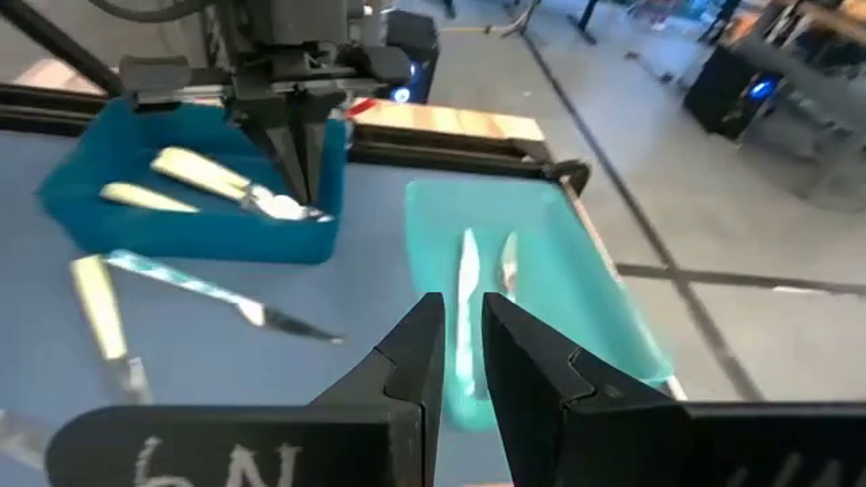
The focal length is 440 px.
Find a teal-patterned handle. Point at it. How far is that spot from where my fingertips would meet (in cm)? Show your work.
Where the fingertips would meet: at (472, 315), depth ≈ 10.9 cm
Teal-patterned handle: at (125, 259), depth ≈ 40.8 cm
Forward = object depth − fingertip depth = 40.8 − 10.9 = 29.9 cm
Right of the fingertips ≈ -29.5 cm
Down from the fingertips ≈ -0.1 cm
Straight-line distance = √(forward² + right² + down²) = √(29.9² + (-29.5)² + (-0.1)²) = 42.0 cm
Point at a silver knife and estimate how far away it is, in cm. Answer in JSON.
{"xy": [470, 263], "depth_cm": 48.5}
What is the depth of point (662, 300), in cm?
175.7
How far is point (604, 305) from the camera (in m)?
0.435
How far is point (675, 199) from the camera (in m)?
2.342
